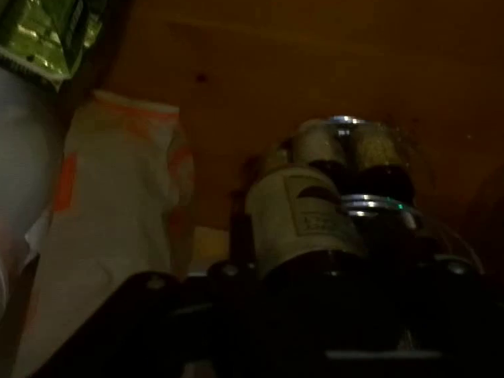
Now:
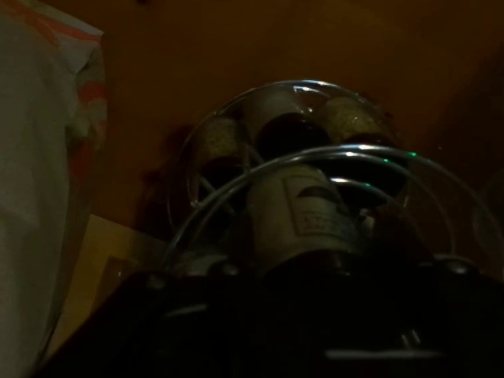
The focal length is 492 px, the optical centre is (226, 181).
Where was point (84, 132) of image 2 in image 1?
[176, 201]
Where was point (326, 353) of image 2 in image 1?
on the gripper
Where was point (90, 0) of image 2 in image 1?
[165, 87]
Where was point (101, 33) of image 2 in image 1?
[178, 109]
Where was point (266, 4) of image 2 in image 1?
[293, 61]
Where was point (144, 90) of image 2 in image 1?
[217, 138]
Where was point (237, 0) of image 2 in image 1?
[270, 63]
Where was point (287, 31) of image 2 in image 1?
[314, 76]
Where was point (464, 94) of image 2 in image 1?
[480, 91]
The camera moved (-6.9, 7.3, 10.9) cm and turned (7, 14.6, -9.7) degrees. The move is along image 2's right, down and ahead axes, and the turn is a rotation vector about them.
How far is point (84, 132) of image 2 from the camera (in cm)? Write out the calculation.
In image 1: (176, 201)
Lens distortion: small
Corrected for the turn = (176, 201) rotated by (-7, -14.6, 9.7) degrees = (34, 244)
Disparity in y = 244 − 132 = 112 px
Pixels from centre = 244 − 181 = 63 px
Depth = (focal length × move down − pixels from centre × move ahead) / disparity = (492 × 7.3 − 63 × 10.9) / 112 = (3591.6 − 686.7) / 112 = 2904.9 / 112 = 25.9 cm
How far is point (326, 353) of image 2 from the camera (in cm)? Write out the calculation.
In image 1: it moves with the camera, so can't triangulate
Depth ≈ 8.8 cm
